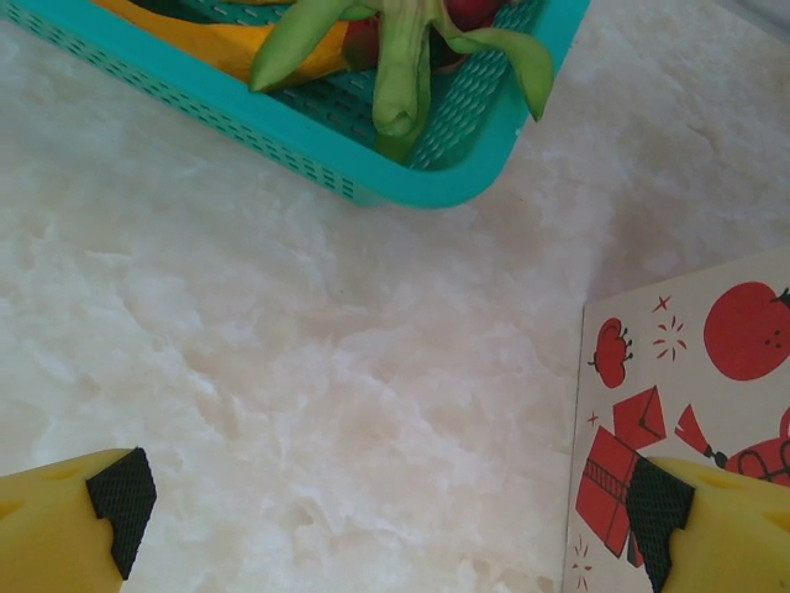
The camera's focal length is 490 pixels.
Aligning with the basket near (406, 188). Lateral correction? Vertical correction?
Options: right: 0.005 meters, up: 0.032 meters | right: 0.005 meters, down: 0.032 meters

right: 0.005 meters, up: 0.032 meters

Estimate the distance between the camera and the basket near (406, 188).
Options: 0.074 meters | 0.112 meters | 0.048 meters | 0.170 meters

0.170 meters

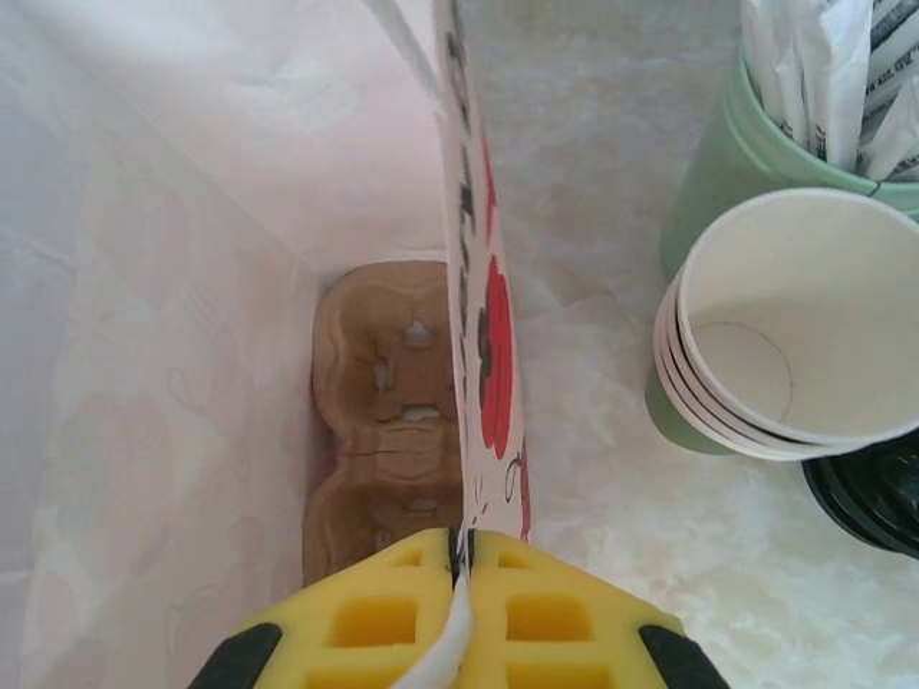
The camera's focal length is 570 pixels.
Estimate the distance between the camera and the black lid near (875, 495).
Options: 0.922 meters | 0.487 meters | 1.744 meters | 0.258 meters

0.258 meters

